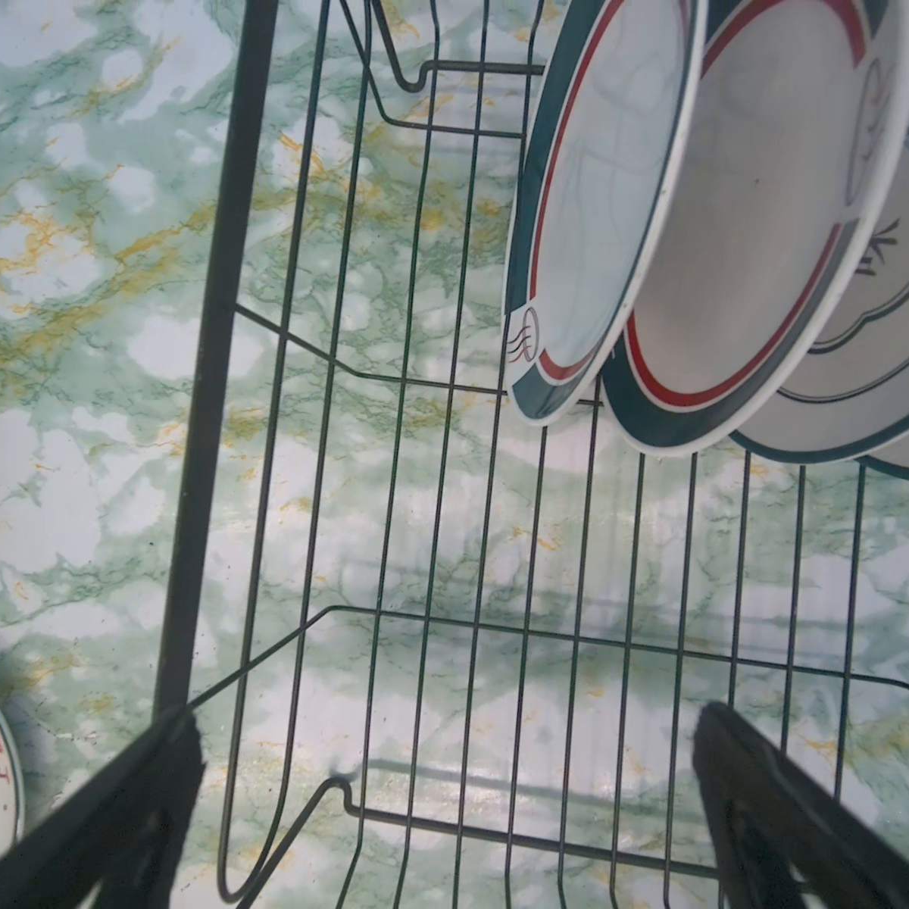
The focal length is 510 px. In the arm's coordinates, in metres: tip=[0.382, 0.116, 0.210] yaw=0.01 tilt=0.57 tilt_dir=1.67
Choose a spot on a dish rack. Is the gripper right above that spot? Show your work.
Dish rack: pixel (467, 601)
Where the gripper would land: (455, 579)
Gap right in the image ≈ 0.007 m
Gap up in the image ≈ -0.011 m
Image right, in the arm's axes = (cos(yaw), sin(yaw)) = (cos(0.01), sin(0.01)) = (1.000, 0.010)
Image up, in the arm's axes = (-sin(yaw), cos(yaw)) = (-0.010, 1.000)
Move = gap right × image right + gap up × image up = 0.007 × (1.000, 0.010) + (-0.011) × (-0.010, 1.000) = (0.007, -0.011) m
Target = tip + move = (0.382, 0.116) + (0.007, -0.011) = (0.389, 0.105) m
Distance to move = √(0.007² + (-0.011)²) = 0.013 m
Lined up (within 0.02 m)? 0.013 < 0.02, so yes
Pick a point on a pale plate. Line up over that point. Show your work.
Pale plate: pixel (810, 70)
Where the gripper would land: (455, 579)
Gap right in the image ≈ 0.112 m
Gap up in the image ≈ 0.164 m
Image right, in the arm's axes = (cos(yaw), sin(yaw)) = (cos(0.01), sin(0.01)) = (1.000, 0.010)
Image up, in the arm's axes = (-sin(yaw), cos(yaw)) = (-0.010, 1.000)
Move = gap right × image right + gap up × image up = 0.112 × (1.000, 0.010) + 0.164 × (-0.010, 1.000) = (0.110, 0.165) m
Target = tip + move = (0.382, 0.116) + (0.110, 0.165) = (0.492, 0.281) m
Distance to move = √(0.110² + 0.165²) = 0.198 m
Lined up to begin with (within 0.02 m)? 0.198 ≥ 0.02, so no
